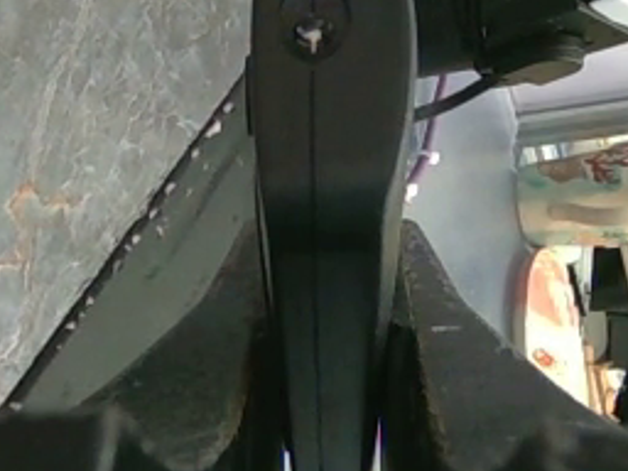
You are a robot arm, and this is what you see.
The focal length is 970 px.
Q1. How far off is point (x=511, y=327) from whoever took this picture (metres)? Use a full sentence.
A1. Point (x=511, y=327) lies at roughly 0.776 metres from the camera.

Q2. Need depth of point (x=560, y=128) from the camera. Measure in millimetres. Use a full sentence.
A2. Along the camera's viewing axis, point (x=560, y=128) is 860 millimetres out.

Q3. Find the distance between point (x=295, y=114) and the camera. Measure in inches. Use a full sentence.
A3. Point (x=295, y=114) has a depth from the camera of 2.8 inches.

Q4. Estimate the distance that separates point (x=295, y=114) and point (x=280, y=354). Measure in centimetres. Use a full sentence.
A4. The distance separating point (x=295, y=114) and point (x=280, y=354) is roughly 2.9 centimetres.

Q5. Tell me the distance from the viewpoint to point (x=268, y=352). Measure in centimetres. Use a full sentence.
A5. From the lens, point (x=268, y=352) is about 9.8 centimetres away.

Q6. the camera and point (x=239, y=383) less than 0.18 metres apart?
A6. Yes

